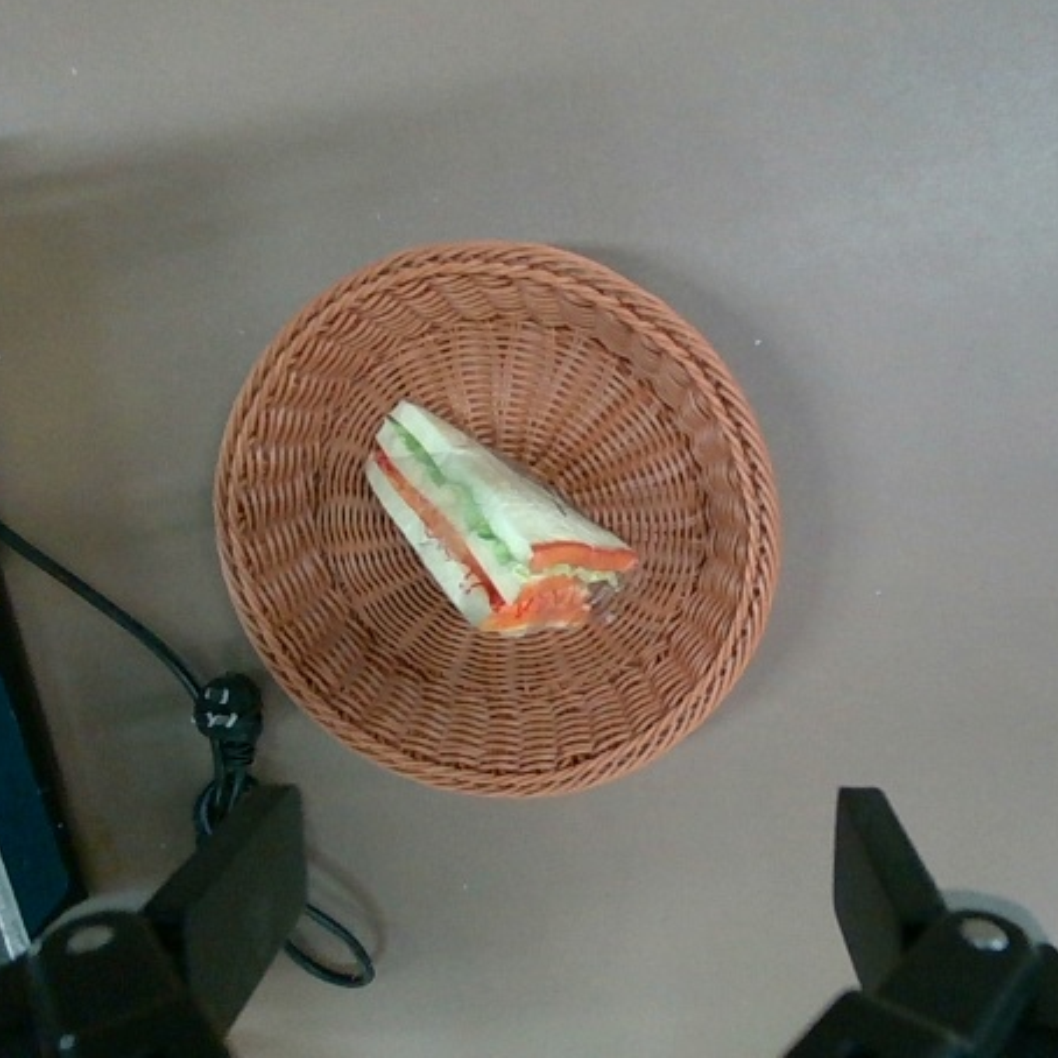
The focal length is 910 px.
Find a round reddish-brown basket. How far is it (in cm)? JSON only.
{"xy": [287, 639], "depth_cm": 49.4}
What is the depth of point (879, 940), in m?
0.119
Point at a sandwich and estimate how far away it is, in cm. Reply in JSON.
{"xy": [492, 546], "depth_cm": 40.1}
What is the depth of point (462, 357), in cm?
48.1
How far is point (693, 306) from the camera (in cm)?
48.2
